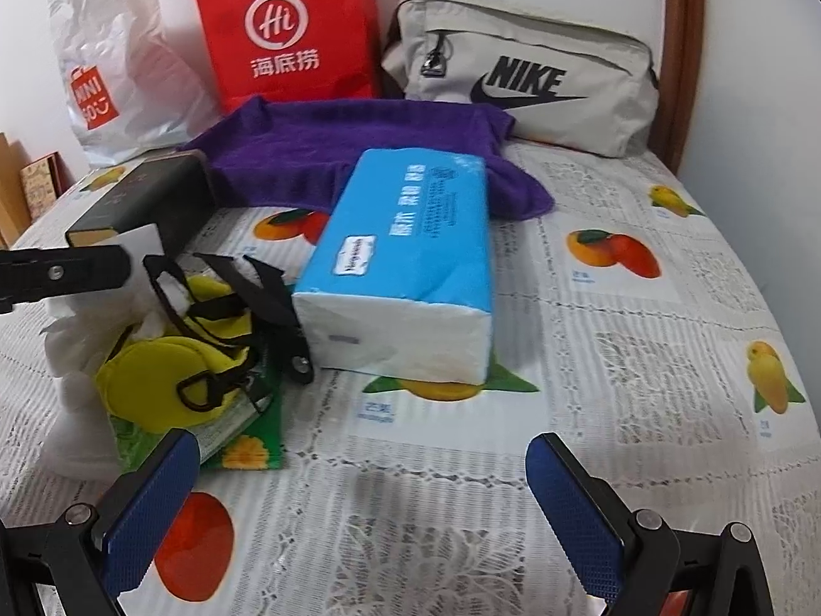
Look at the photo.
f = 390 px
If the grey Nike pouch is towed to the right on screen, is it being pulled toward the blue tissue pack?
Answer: No.
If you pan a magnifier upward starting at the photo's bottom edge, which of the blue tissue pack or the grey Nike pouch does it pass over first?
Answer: The blue tissue pack.
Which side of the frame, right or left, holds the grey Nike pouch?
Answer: Right.
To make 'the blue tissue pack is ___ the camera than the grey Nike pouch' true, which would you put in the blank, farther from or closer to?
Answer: Closer to.
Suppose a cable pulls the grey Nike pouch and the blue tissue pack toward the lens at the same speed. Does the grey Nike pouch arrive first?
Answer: No.
